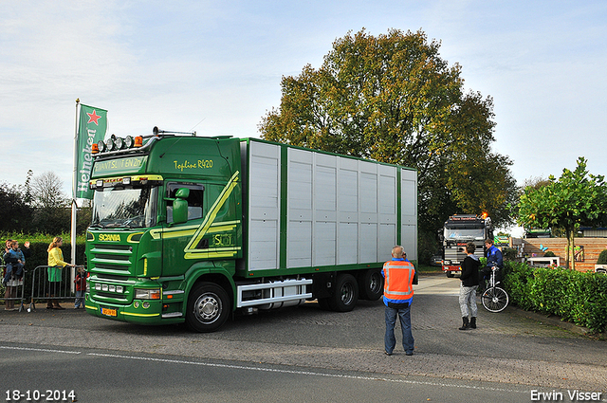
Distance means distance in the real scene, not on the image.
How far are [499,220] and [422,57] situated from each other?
16.6 m

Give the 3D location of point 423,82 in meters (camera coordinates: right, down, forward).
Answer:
(6.81, -6.78, 30.14)

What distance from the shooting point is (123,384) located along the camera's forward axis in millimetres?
6426

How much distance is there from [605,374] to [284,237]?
6510 millimetres

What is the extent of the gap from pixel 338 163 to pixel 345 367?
6.68 m

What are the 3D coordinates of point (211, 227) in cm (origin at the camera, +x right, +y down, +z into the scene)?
(-177, 50, 1028)

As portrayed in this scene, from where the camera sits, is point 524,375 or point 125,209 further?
point 125,209

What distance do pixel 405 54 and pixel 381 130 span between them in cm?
496

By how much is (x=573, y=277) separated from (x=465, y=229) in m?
15.9

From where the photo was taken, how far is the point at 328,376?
22.9ft

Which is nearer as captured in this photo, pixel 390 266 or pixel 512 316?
pixel 390 266

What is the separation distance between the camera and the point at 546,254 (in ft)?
87.8

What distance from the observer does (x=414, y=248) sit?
1623 cm

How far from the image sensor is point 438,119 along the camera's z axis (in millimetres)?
28750

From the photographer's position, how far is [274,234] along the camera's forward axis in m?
11.4

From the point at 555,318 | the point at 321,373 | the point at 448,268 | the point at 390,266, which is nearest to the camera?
the point at 321,373

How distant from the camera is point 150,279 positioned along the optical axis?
9.47 metres

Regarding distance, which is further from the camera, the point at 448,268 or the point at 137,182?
the point at 448,268

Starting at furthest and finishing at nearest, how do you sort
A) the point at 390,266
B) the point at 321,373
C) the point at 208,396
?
the point at 390,266 > the point at 321,373 > the point at 208,396

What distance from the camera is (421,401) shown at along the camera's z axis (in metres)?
5.90

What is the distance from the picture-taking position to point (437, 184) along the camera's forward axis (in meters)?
33.2

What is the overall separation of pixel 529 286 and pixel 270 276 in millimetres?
6301

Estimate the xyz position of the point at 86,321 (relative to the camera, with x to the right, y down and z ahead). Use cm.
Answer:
(-468, 260, 1148)
